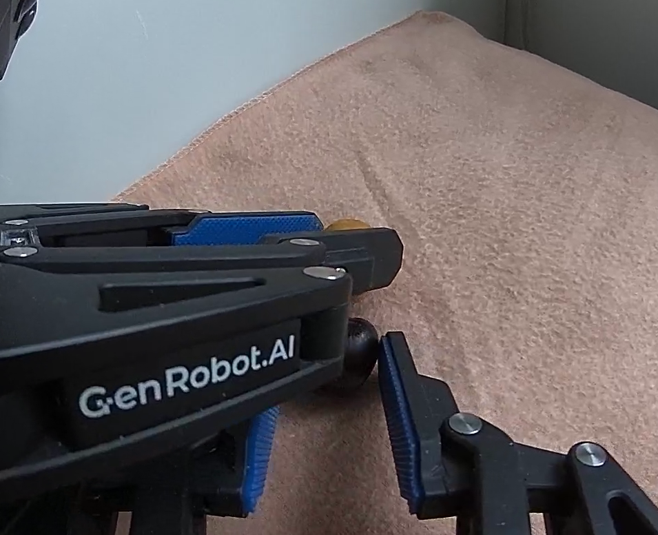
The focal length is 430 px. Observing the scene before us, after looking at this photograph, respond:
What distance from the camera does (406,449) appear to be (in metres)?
0.078

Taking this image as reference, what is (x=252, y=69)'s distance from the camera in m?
0.197

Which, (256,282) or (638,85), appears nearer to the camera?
(256,282)

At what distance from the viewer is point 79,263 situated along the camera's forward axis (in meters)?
0.062

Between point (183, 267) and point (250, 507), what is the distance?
0.045 meters

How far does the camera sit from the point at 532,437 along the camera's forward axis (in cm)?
10.7

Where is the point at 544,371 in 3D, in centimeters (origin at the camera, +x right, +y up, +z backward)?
(6.7, -3.3, -11.8)

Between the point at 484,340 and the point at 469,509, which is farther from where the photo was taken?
the point at 484,340

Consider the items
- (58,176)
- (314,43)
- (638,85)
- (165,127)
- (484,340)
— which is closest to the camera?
(484,340)

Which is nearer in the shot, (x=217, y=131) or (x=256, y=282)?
(x=256, y=282)

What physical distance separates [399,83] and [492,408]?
0.548ft

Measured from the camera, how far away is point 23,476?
0.032m

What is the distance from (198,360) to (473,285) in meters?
0.110

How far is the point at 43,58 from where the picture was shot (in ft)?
0.397

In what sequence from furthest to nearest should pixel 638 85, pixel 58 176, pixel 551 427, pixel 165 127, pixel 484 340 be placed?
pixel 638 85, pixel 165 127, pixel 58 176, pixel 484 340, pixel 551 427

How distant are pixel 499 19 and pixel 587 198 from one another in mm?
277

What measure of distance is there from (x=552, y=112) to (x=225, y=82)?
0.163 meters

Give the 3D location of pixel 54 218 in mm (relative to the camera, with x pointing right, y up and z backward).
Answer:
(-73, 12, -96)

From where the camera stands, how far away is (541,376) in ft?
0.384

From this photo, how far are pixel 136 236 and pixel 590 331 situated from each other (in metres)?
0.147

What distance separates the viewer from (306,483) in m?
0.112

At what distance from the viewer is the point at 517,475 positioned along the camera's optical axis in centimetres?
6.4

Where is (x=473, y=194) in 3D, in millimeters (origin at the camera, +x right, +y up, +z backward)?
(57, 28, -160)
